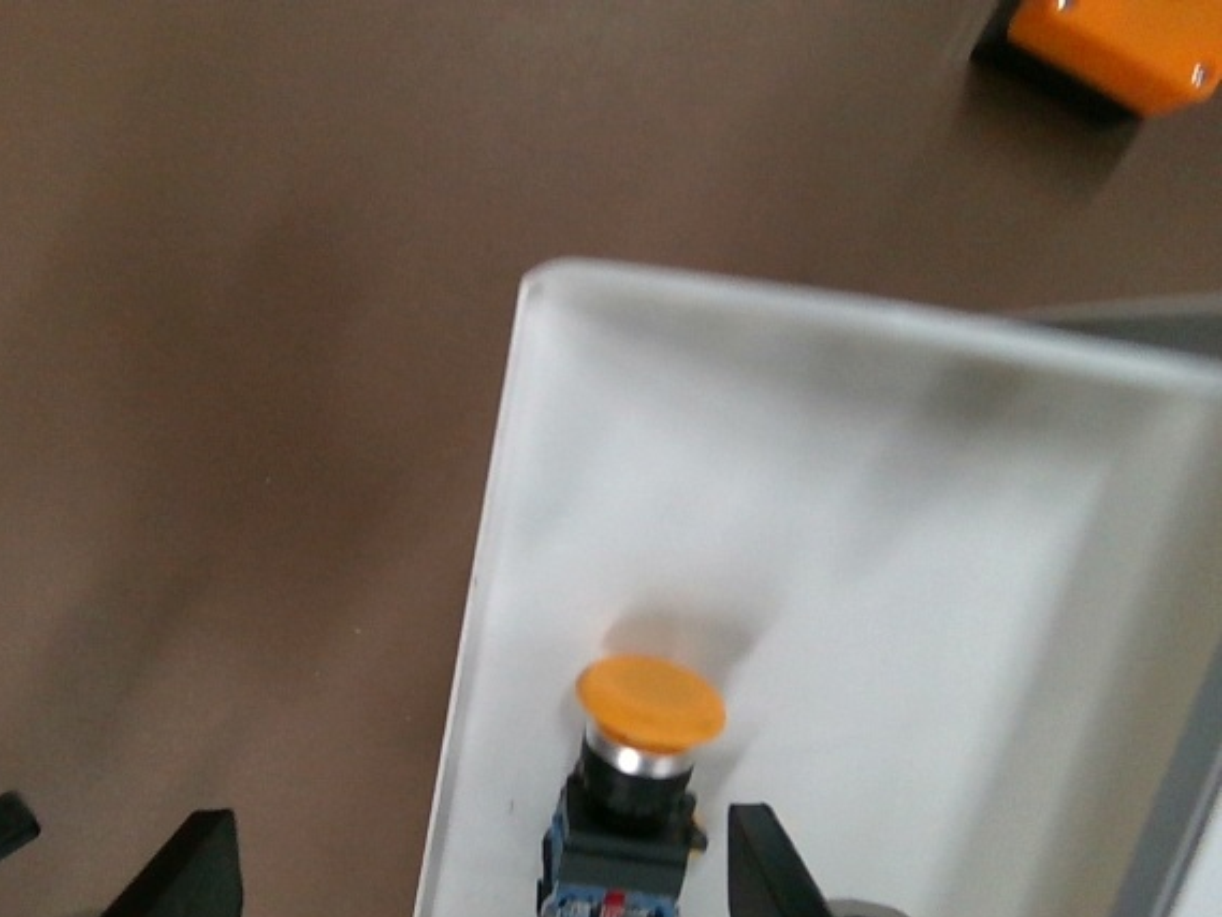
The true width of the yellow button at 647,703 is 1.5 inches.
